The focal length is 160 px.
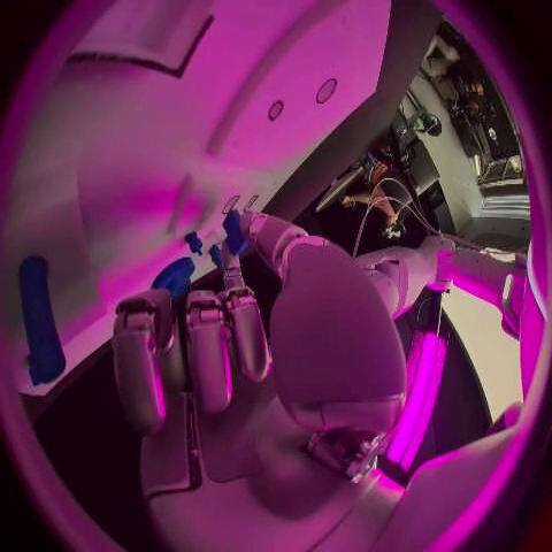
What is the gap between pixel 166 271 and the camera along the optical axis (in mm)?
154

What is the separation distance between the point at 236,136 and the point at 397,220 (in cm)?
238.7

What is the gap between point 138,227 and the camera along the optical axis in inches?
3.05

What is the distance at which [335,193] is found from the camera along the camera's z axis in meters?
1.373

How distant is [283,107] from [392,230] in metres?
2.290

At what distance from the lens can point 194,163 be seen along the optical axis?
79 millimetres

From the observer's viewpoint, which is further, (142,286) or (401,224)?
(401,224)

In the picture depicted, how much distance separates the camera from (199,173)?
8.8 cm

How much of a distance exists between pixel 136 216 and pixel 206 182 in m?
0.052

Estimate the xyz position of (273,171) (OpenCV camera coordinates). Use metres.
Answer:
(0.002, -0.092, 0.157)

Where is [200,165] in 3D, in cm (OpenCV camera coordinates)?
(-4.5, -5.6, 8.3)

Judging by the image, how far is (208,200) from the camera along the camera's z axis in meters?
0.119

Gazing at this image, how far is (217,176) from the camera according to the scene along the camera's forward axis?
0.103 metres

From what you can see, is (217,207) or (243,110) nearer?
(243,110)

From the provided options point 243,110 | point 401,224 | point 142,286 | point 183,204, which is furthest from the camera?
point 401,224

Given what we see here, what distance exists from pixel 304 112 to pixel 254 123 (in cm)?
4.9

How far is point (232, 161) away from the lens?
0.099 m

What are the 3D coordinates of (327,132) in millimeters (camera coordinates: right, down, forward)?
(69, -142, 155)

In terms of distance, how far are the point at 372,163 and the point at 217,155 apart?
133.3cm

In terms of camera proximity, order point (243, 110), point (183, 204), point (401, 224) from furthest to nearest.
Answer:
point (401, 224) > point (183, 204) > point (243, 110)

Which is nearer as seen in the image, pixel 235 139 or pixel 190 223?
pixel 235 139

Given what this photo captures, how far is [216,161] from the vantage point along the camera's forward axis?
9.0 cm

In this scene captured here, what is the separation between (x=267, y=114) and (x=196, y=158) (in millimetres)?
50
